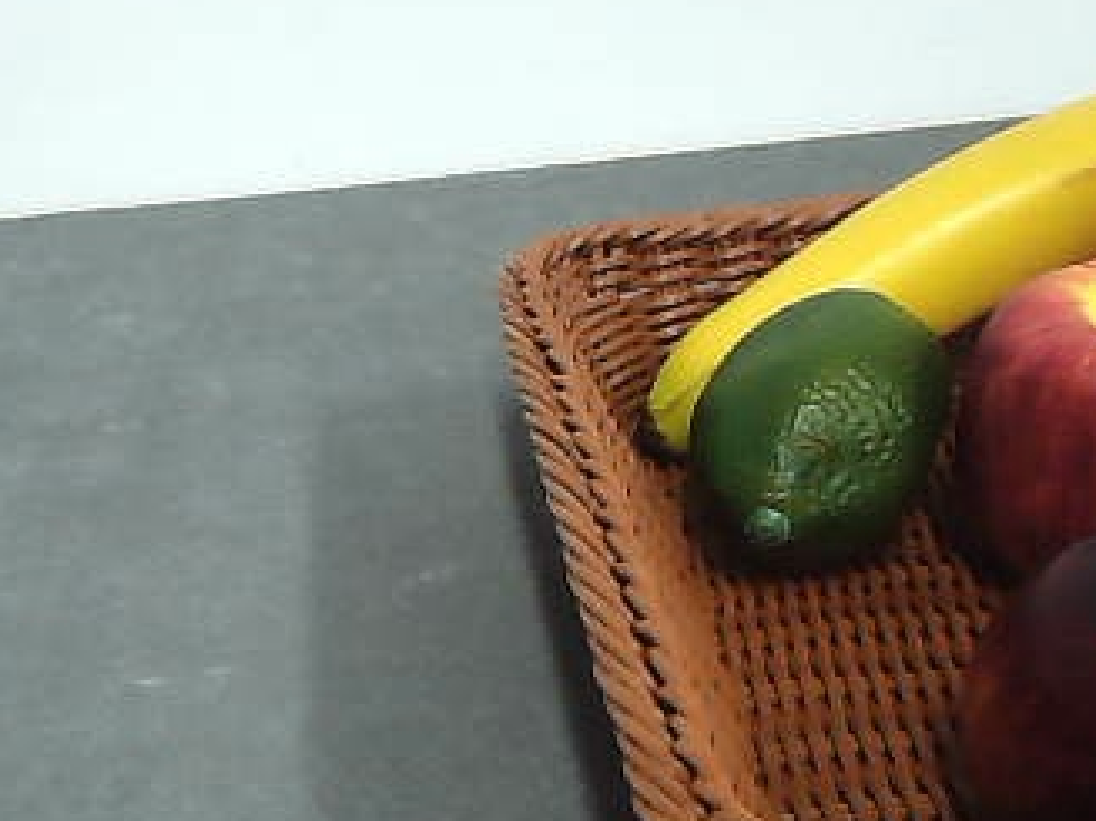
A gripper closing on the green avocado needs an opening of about 5 cm.
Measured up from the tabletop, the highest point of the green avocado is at 7 cm.
